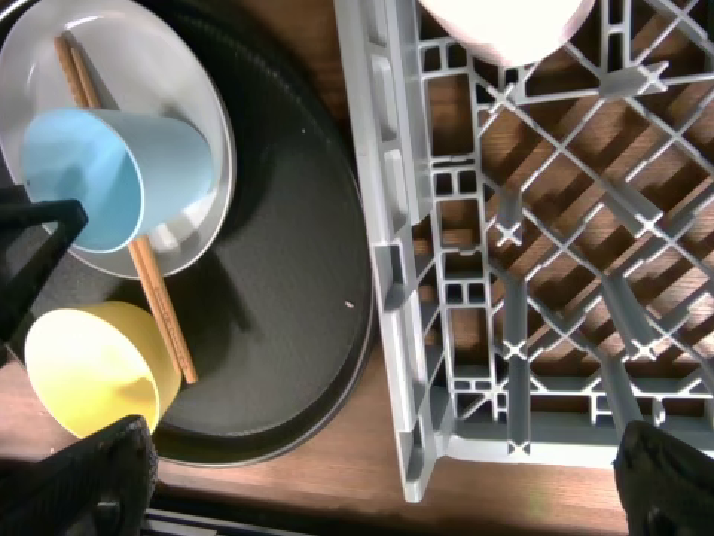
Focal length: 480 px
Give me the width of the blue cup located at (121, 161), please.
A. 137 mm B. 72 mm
B.
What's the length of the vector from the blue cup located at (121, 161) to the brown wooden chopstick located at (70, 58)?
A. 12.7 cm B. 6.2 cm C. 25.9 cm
A.
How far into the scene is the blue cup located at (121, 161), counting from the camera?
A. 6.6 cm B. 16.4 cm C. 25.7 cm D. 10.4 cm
C.
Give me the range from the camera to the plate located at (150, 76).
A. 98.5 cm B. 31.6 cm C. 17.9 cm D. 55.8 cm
B.
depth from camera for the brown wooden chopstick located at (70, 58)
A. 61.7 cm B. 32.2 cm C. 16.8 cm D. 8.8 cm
B.
